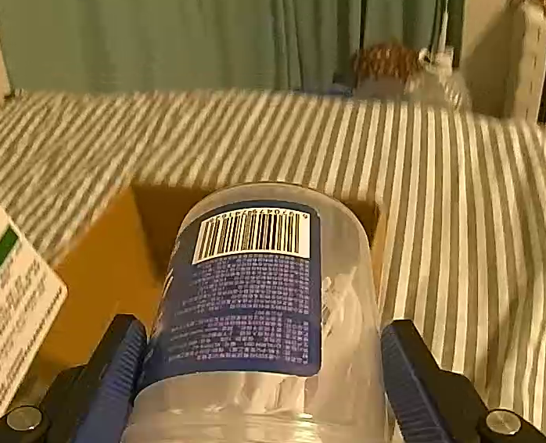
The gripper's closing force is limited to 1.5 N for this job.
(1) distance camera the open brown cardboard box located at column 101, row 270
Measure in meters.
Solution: 0.376
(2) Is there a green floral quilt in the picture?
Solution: No, there is no green floral quilt in view.
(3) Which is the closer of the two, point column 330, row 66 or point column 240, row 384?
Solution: point column 240, row 384
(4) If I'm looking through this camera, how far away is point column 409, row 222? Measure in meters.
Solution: 0.477
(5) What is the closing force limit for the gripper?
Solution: 1.5 N
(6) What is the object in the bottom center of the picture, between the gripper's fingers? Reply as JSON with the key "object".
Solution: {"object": "clear plastic container with a blue label"}
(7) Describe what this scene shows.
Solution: A gripper's two dark fingers are on either side of a clear plastic container with a blue label, in front of an open cardboard box. The box sits on a striped cloth, and green curtains hang in the background. Part of a white card or package with green on it shows at the left edge.
